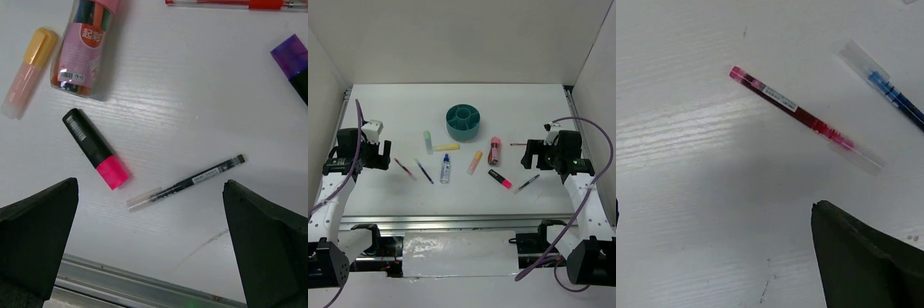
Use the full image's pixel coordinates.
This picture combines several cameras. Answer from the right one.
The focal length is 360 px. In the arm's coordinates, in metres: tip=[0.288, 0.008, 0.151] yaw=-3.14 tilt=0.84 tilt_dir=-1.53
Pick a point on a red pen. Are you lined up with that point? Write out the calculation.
Red pen: at (804, 119)
Where the gripper would land if lowered straight down: (728, 178)
Gap right in the picture ≈ 0.059 m
Gap up in the picture ≈ 0.048 m
Picture right, in the arm's axes = (cos(yaw), sin(yaw)) = (cos(-3.14), sin(-3.14)) = (-1.000, -0.002)
Picture up, in the arm's axes = (-sin(yaw), cos(yaw)) = (0.002, -1.000)
Move = gap right * picture right + gap up * picture up = 0.059 * (-1.000, -0.002) + 0.048 * (0.002, -1.000) = (-0.059, -0.048) m
Target = tip + move = (0.288, 0.008) + (-0.059, -0.048) = (0.229, -0.040) m
Length of the move = sqrt((-0.059)^2 + (-0.048)^2) = 0.076 m
Lined up (within 0.02 m)? 0.076 >= 0.02, so no
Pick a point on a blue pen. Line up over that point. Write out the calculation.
Blue pen: at (916, 112)
Where the gripper would land if lowered straight down: (728, 178)
Gap right in the picture ≈ 0.145 m
Gap up in the picture ≈ 0.054 m
Picture right, in the arm's axes = (cos(yaw), sin(yaw)) = (cos(-3.14), sin(-3.14)) = (-1.000, -0.002)
Picture up, in the arm's axes = (-sin(yaw), cos(yaw)) = (0.002, -1.000)
Move = gap right * picture right + gap up * picture up = 0.145 * (-1.000, -0.002) + 0.054 * (0.002, -1.000) = (-0.145, -0.054) m
Target = tip + move = (0.288, 0.008) + (-0.145, -0.054) = (0.143, -0.046) m
Length of the move = sqrt((-0.145)^2 + (-0.054)^2) = 0.155 m
Lined up already (within 0.02 m)? 0.155 >= 0.02, so no
